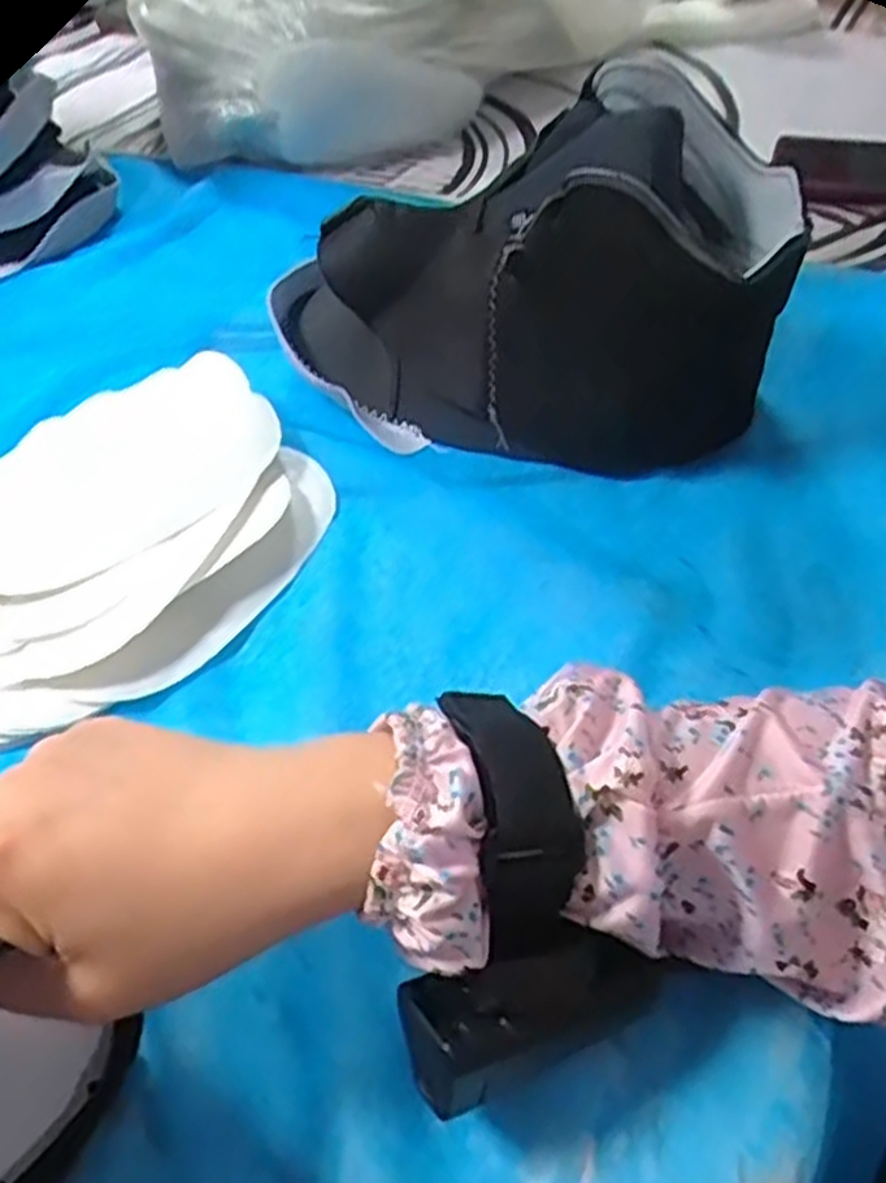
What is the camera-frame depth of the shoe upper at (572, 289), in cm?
45.2
